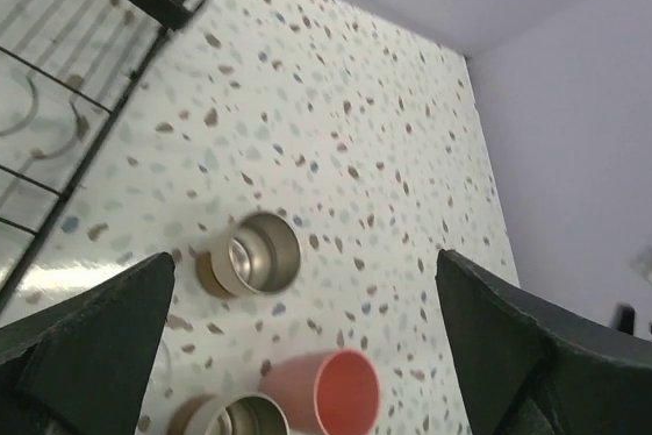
Right or left — which way should the gripper go to back away from the tan cup at (255, 258)?

Right.

Hey, the place where the red-pink cup at (327, 392) is: how would the tan cup at (255, 258) have to move to get there, in the camera's left/right, up/down and forward/back? In metres, please.

Right 0.075 meters, down 0.126 meters, back 0.029 meters.

